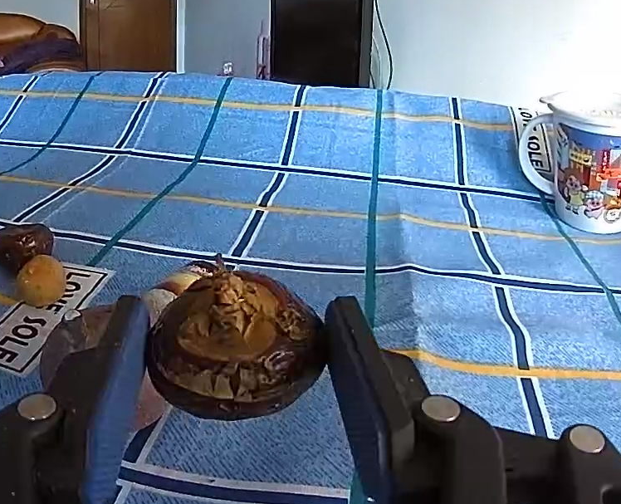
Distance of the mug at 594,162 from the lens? about 0.339 m
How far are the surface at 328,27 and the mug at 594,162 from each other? about 1.586 m
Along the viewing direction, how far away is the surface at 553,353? about 0.230 m
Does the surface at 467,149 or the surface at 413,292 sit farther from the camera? the surface at 467,149
